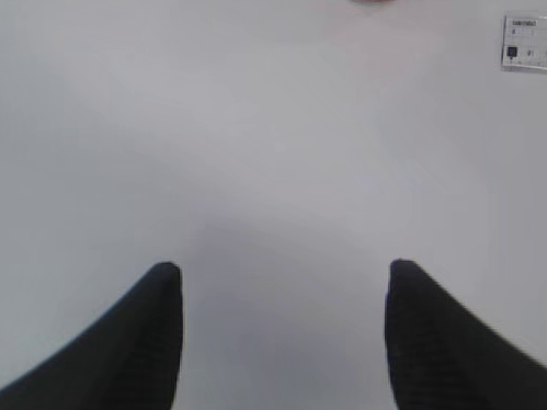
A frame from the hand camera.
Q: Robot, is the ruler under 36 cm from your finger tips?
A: yes
